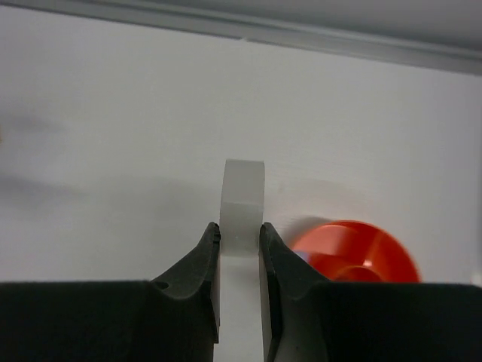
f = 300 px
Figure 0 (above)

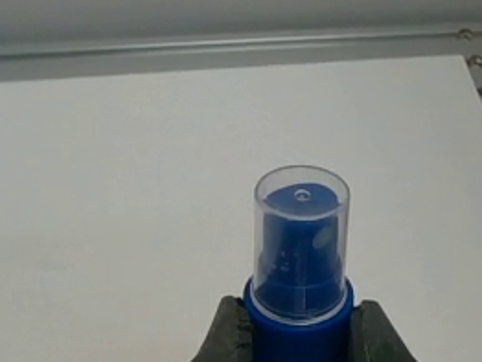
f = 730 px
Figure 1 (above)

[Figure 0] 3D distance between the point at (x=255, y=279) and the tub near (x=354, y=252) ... 5.2 inches
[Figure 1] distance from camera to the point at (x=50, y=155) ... 17.7 inches
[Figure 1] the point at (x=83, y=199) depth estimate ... 16.9 inches
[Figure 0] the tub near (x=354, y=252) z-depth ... 13.3 inches
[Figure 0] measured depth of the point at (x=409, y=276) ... 12.5 inches
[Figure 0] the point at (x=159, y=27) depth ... 18.2 inches
